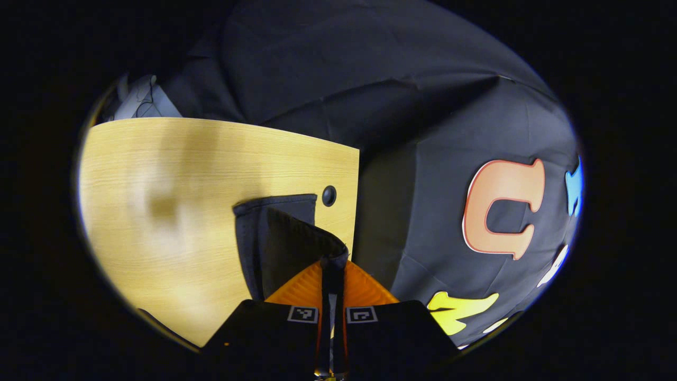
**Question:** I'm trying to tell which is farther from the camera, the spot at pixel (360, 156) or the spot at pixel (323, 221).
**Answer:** spot at pixel (360, 156)

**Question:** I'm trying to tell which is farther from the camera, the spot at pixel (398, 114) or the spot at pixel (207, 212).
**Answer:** spot at pixel (398, 114)

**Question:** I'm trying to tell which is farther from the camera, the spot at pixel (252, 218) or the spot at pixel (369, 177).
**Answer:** spot at pixel (369, 177)

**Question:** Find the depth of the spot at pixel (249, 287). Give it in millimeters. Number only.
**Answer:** 240

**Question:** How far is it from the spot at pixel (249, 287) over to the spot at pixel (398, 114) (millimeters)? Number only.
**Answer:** 584

